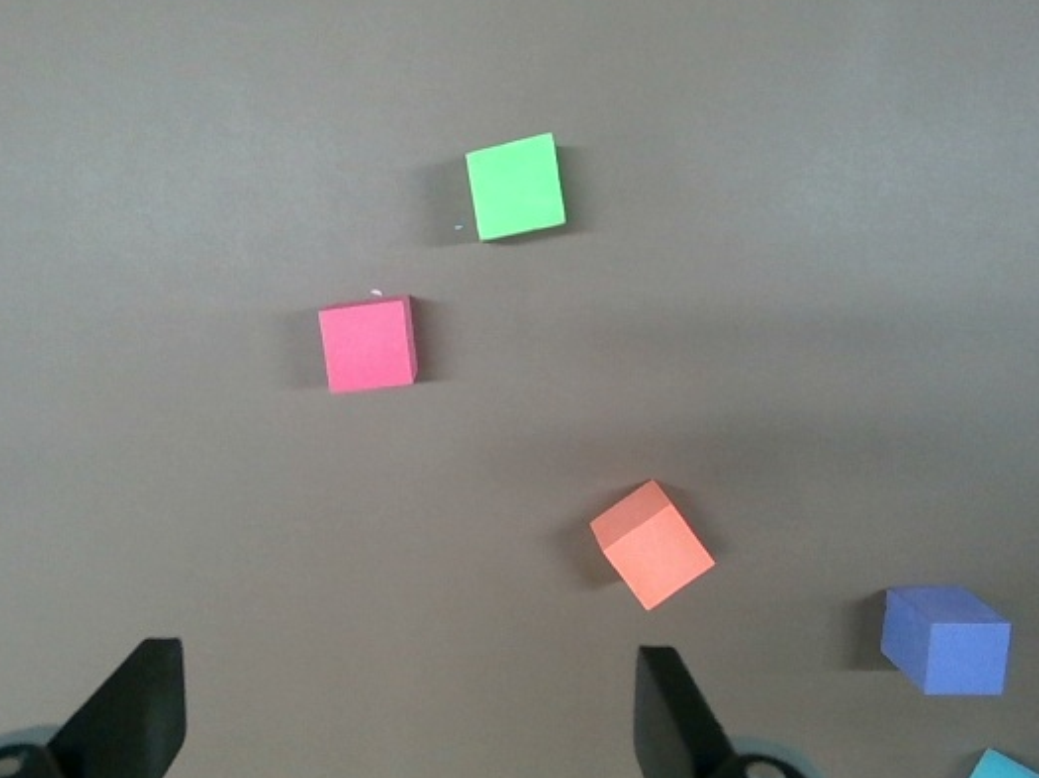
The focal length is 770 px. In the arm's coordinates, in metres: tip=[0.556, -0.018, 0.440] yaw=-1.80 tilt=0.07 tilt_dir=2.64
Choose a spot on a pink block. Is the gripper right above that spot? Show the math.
Pink block: at (367, 335)
Where the gripper would land: (456, 388)
Offset right in the picture ~ -0.060 m
Offset up in the picture ~ 0.048 m
Picture right, in the arm's axes = (cos(yaw), sin(yaw)) = (cos(-1.80), sin(-1.80)) = (-0.227, -0.974)
Picture up, in the arm's axes = (-sin(yaw), cos(yaw)) = (0.974, -0.227)
Move = offset right * picture right + offset up * picture up = -0.060 * (-0.227, -0.974) + 0.048 * (0.974, -0.227) = (0.060, 0.048) m
Goal = tip + move = (0.556, -0.018) + (0.060, 0.048) = (0.616, 0.030) m
Length of the move = sqrt(0.060**2 + 0.048**2) = 0.077 m
Lined up (within 0.02 m)? 0.077 >= 0.02, so no
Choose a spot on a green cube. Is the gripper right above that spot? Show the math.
Green cube: at (517, 193)
Where the gripper would land: (456, 388)
Offset right in the picture ~ 0.046 m
Offset up in the picture ~ 0.142 m
Picture right, in the arm's axes = (cos(yaw), sin(yaw)) = (cos(-1.80), sin(-1.80)) = (-0.227, -0.974)
Picture up, in the arm's axes = (-sin(yaw), cos(yaw)) = (0.974, -0.227)
Move = offset right * picture right + offset up * picture up = 0.046 * (-0.227, -0.974) + 0.142 * (0.974, -0.227) = (0.128, -0.077) m
Goal = tip + move = (0.556, -0.018) + (0.128, -0.077) = (0.684, -0.095) m
Length of the move = sqrt(0.128**2 + (-0.077)**2) = 0.149 m
Lined up (within 0.02 m)? 0.149 >= 0.02, so no
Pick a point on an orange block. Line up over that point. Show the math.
Orange block: at (648, 543)
Where the gripper would land: (456, 388)
Offset right in the picture ~ 0.140 m
Offset up in the picture ~ -0.110 m
Picture right, in the arm's axes = (cos(yaw), sin(yaw)) = (cos(-1.80), sin(-1.80)) = (-0.227, -0.974)
Picture up, in the arm's axes = (-sin(yaw), cos(yaw)) = (0.974, -0.227)
Move = offset right * picture right + offset up * picture up = 0.140 * (-0.227, -0.974) + (-0.110) * (0.974, -0.227) = (-0.139, -0.111) m
Goal = tip + move = (0.556, -0.018) + (-0.139, -0.111) = (0.417, -0.129) m
Length of the move = sqrt((-0.139)**2 + (-0.111)**2) = 0.178 m
Lined up already (within 0.02 m)? 0.178 >= 0.02, so no
